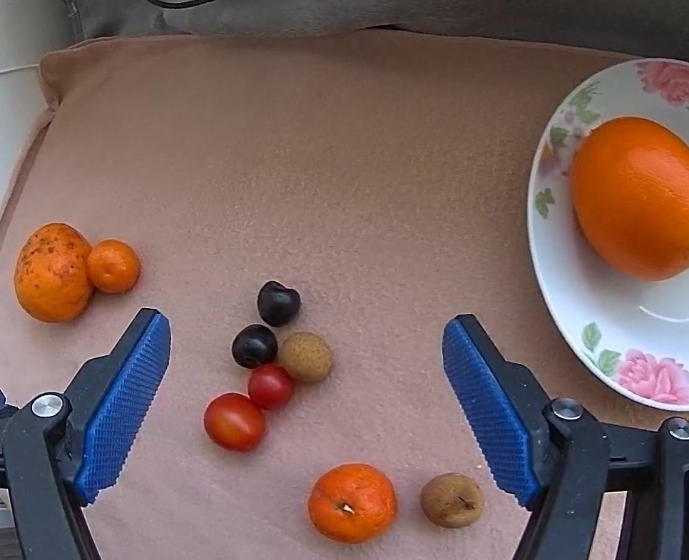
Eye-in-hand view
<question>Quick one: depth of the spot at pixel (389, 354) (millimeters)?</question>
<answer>around 222 millimeters</answer>
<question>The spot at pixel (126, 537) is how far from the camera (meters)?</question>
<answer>around 0.233 meters</answer>
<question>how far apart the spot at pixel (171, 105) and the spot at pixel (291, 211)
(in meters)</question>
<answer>around 0.148 meters</answer>
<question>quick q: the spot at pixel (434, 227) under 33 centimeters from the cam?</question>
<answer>yep</answer>
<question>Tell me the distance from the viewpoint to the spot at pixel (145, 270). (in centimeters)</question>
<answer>around 27.9 centimeters</answer>
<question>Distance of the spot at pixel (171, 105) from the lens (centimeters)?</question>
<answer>around 30.4 centimeters</answer>
